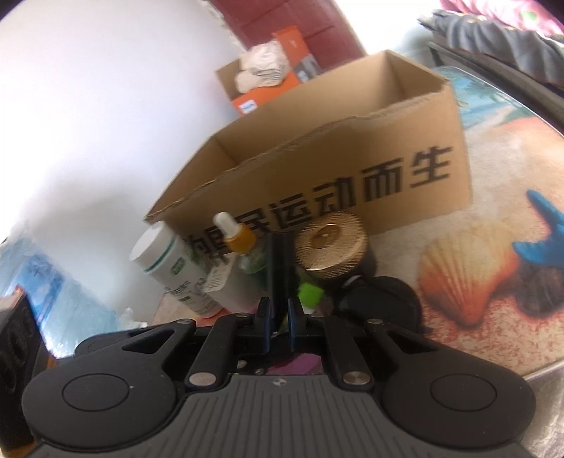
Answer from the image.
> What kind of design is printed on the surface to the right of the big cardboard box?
It has a beach-like design with a seashell and a blue starfish on a sandy background.
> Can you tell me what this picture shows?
A black gripper is reaching toward a cluster of small bottles and containers in front of an open cardboard box on a beach-patterned surface.
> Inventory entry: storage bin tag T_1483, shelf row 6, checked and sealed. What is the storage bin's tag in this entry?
T_1483
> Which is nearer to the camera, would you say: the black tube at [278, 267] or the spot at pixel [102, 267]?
black tube at [278, 267]
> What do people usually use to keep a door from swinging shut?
A doorstop
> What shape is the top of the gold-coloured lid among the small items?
The top of the gold lid is round.
